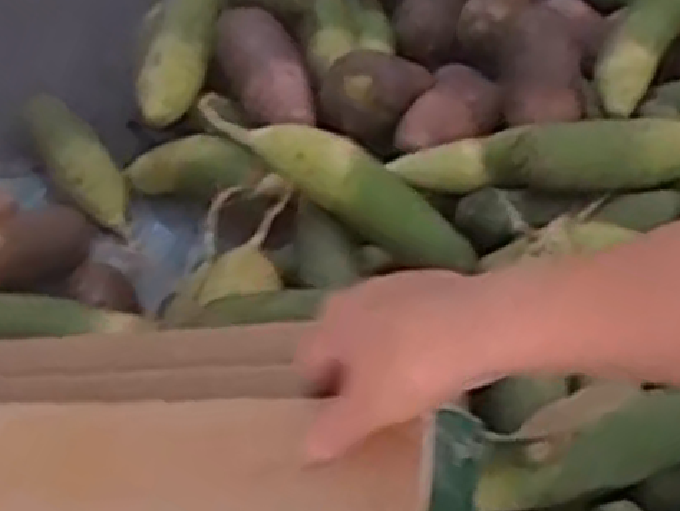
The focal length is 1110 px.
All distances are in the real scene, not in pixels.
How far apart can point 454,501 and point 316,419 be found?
7.7cm

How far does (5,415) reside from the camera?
595 millimetres

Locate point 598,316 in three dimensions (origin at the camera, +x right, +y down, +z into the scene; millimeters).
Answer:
(101, 24, 427)

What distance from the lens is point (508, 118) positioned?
3.331 ft

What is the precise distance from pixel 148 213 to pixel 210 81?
0.142 m

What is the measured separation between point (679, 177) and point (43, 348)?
0.531 metres

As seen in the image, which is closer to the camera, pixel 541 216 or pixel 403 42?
pixel 541 216

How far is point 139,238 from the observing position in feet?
3.526

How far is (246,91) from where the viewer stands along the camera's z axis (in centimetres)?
106.8

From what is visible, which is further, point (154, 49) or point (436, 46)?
point (436, 46)

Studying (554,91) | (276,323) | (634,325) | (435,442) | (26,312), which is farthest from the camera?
(554,91)

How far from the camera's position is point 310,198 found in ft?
3.009

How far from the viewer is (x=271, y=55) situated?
1094 millimetres

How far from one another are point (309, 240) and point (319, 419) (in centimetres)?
40.1

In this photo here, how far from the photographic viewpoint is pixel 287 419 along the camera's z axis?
543mm

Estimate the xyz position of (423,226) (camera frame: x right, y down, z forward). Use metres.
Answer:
(0.066, -0.023, 0.868)

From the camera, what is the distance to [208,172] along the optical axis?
3.553ft

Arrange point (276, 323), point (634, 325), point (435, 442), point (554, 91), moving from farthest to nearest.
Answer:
1. point (554, 91)
2. point (276, 323)
3. point (435, 442)
4. point (634, 325)

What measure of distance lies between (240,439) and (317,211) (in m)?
0.394

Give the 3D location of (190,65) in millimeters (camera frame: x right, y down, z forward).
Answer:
(-141, -179, 1065)

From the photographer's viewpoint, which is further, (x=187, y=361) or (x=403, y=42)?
(x=403, y=42)

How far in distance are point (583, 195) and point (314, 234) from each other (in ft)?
0.723

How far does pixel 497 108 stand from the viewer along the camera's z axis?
1.017 m
